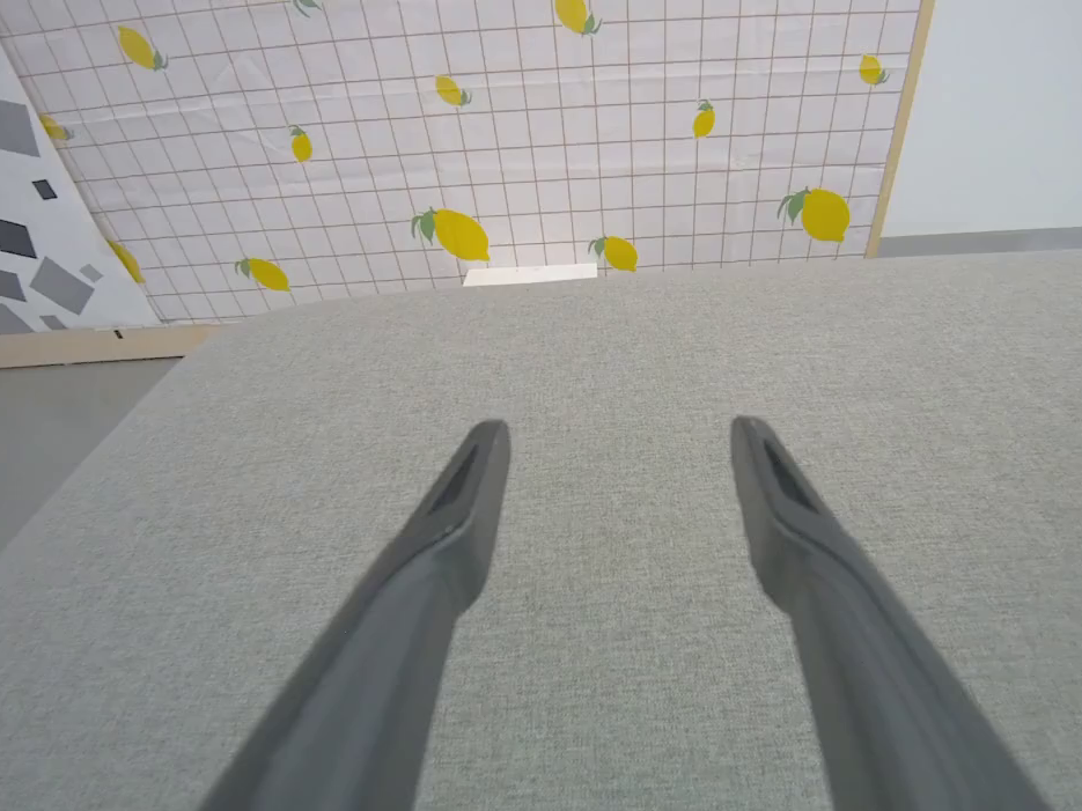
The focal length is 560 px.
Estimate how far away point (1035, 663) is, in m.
0.183
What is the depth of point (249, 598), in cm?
22.4
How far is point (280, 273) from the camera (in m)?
0.941
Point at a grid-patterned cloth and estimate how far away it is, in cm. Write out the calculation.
Position in the image: (571, 160)
Endpoints: (65, 160), (885, 160)
Span in the image = 885 - 65 = 820 px
True span ≈ 124.4 cm
Distance from the camera = focal length · true span / span in the image = 560 · 124.4 / 820 = 85.0 cm
